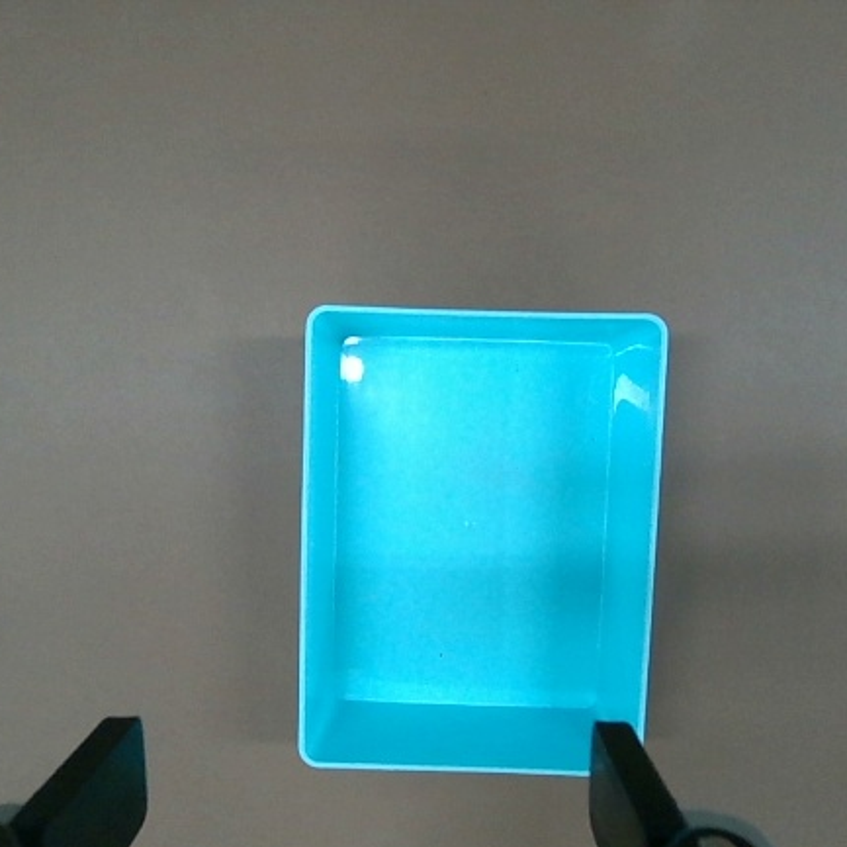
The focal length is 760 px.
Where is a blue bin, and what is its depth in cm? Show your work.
Pixel: (644, 343)
Endpoints: (303, 536), (657, 546)
Apparent span = √((657 − 303)² + (546 − 536)²) = 354 px
Real span ≈ 24.6 cm
Distance = focal length × real span ÷ apparent span = 760 × 24.6 ÷ 354 = 52.8 cm
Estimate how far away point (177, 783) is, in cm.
63.9
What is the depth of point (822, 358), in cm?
60.6
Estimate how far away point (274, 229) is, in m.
0.601
